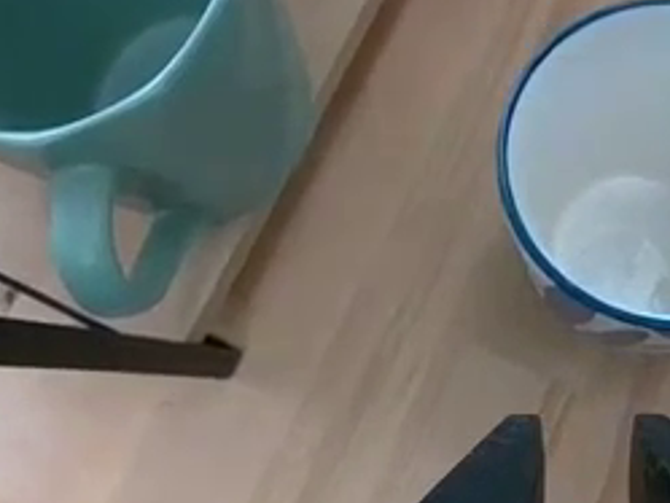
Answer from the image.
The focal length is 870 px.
Comparing point (305, 383) with the teal mug seen at (52, 12), the nearer to the camera is the teal mug seen at (52, 12).
Point (76, 221) lies at a distance from the teal mug seen at (52, 12) of about 88 millimetres.
Between point (628, 176) and point (76, 221), the one closer to the camera is point (76, 221).
Point (639, 68) and point (361, 488) differ in depth, and the closer of them is point (639, 68).
Relative to the camera, point (402, 437) sits at a depth of 301 millimetres.
The distance from point (313, 313) to point (361, 488) is 64 millimetres.
The estimated depth of point (313, 313) from the camera is 320 millimetres.
